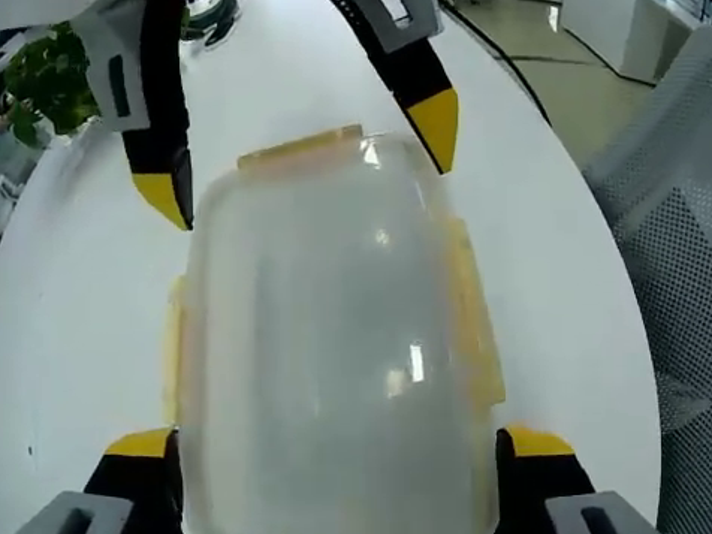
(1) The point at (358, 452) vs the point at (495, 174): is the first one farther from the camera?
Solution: No
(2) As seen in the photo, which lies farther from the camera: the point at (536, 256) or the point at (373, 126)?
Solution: The point at (373, 126), I'd say.
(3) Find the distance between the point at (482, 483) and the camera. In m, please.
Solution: About 0.122 meters from the camera.
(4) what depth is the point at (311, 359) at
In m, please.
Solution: About 0.169 meters.
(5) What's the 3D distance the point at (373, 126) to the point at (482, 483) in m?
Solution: That's roughly 0.257 meters.
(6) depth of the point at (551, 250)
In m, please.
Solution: Approximately 0.167 meters.
